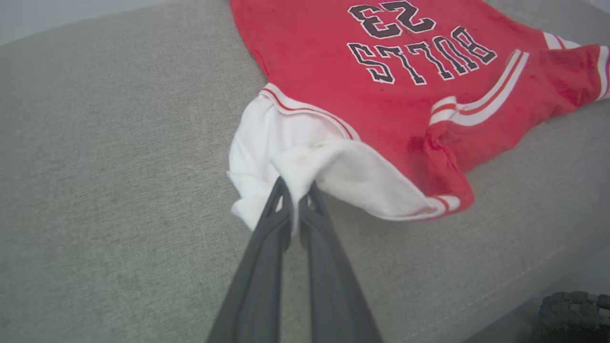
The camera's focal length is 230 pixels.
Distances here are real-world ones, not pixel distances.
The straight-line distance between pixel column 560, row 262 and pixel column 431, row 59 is 20.7 cm.
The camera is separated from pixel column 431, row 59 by 24.0 cm.
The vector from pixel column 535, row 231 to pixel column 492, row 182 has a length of 4.5 cm.
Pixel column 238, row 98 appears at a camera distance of 20.6 cm.
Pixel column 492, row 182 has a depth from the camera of 18.2 cm.
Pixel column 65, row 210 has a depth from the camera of 15.4 cm.
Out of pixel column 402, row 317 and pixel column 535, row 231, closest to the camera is pixel column 402, row 317.
